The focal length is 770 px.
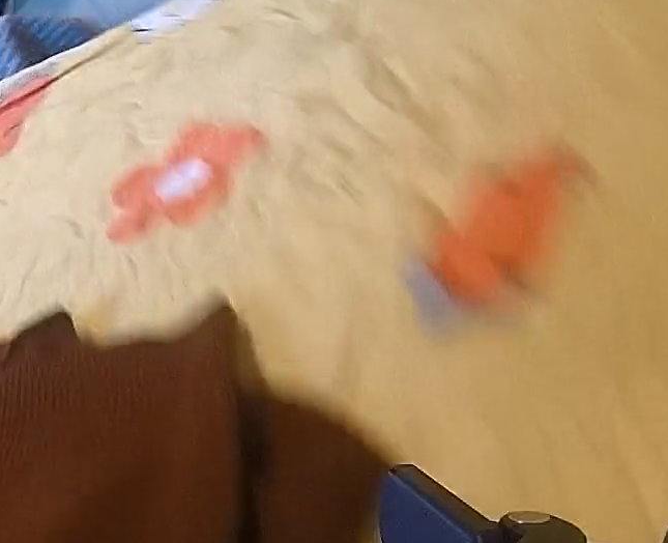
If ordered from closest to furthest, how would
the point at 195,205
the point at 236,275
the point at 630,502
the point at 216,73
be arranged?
the point at 630,502 → the point at 236,275 → the point at 195,205 → the point at 216,73

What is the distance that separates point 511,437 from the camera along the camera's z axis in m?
0.209

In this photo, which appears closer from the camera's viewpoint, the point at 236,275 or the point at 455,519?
the point at 455,519

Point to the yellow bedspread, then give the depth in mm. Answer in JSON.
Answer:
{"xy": [646, 118], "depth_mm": 281}

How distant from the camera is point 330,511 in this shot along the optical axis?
8.39 inches

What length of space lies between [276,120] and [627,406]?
26.3cm

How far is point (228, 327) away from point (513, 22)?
22.0 cm

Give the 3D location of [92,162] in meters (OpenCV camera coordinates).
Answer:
(-0.155, -0.072, 0.479)

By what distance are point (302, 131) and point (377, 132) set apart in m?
0.048

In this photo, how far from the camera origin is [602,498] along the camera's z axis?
18.4cm

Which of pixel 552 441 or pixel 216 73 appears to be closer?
pixel 552 441

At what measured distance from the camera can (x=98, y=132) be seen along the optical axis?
20.10 inches

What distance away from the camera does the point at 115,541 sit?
0.229 m

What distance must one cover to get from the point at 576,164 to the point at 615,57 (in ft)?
0.244

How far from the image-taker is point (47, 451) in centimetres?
27.5

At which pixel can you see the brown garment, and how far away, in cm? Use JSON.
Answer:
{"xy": [78, 481], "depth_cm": 25.7}

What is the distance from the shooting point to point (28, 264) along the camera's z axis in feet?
1.351

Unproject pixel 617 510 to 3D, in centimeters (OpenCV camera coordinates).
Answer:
(7.4, 5.8, 17.9)

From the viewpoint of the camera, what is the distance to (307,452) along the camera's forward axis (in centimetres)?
23.2
